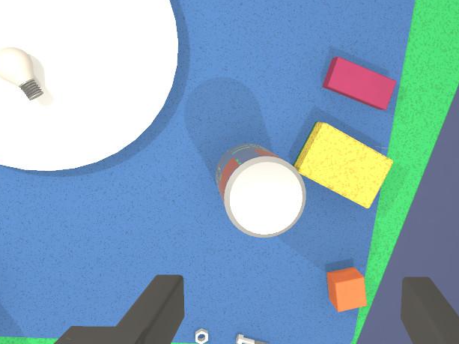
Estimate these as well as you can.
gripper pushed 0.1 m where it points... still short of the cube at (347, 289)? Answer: yes
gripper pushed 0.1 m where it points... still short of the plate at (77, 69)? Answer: yes
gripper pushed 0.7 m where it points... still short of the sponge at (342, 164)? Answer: no
